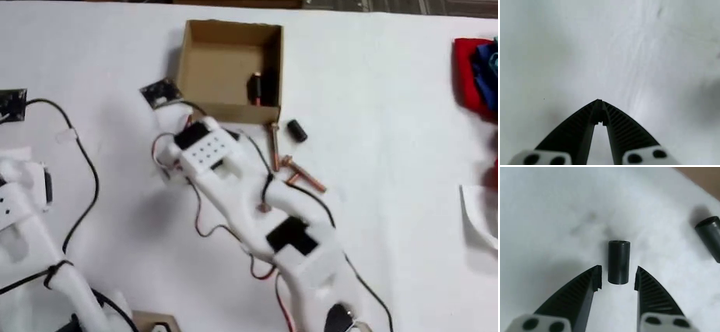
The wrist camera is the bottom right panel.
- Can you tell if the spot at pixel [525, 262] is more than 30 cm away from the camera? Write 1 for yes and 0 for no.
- 0
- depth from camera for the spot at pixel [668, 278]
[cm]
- ~14.1 cm
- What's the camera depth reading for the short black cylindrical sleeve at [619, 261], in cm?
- ~12.5 cm
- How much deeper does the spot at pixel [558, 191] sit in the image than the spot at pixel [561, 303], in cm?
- ~4.6 cm
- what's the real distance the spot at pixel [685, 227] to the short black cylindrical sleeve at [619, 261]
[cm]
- ~6.2 cm
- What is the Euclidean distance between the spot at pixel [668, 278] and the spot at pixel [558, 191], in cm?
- ~12.2 cm
